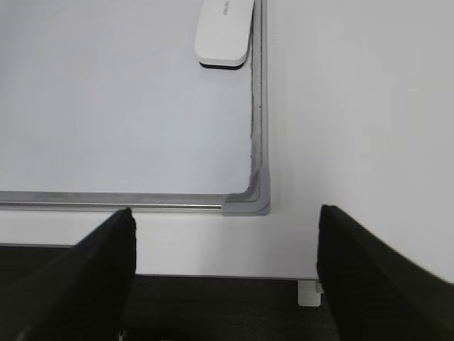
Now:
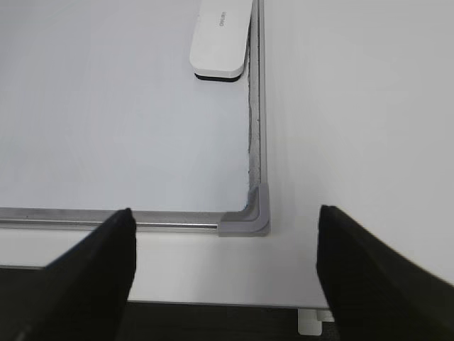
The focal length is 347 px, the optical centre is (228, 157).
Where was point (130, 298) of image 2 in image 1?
[140, 272]
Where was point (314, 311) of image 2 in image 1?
[314, 283]
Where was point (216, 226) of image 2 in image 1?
[220, 206]
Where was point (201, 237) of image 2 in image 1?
[206, 217]
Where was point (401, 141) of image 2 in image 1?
[397, 126]
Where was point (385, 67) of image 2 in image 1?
[384, 54]
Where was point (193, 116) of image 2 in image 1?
[198, 103]
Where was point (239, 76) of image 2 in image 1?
[242, 64]
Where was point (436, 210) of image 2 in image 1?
[427, 191]
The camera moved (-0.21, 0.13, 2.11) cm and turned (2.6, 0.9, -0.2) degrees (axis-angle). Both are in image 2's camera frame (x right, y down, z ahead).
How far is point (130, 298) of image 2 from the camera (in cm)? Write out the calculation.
Same point in image 1: (140, 272)
Lens distortion: small
With the camera's turn undone = (140, 272) rotated by (-2.6, -0.9, 0.2) degrees = (132, 290)
Parallax in y = 290 - 298 = -8 px, too small to triangulate
Depth ≈ 30.0 cm
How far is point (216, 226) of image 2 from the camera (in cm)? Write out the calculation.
Same point in image 1: (220, 206)
Lens distortion: small
With the camera's turn undone = (220, 206) rotated by (-2.6, -0.9, 0.2) degrees = (214, 222)
Parallax in y = 222 - 226 = -4 px, too small to triangulate
Depth ≈ 31.6 cm
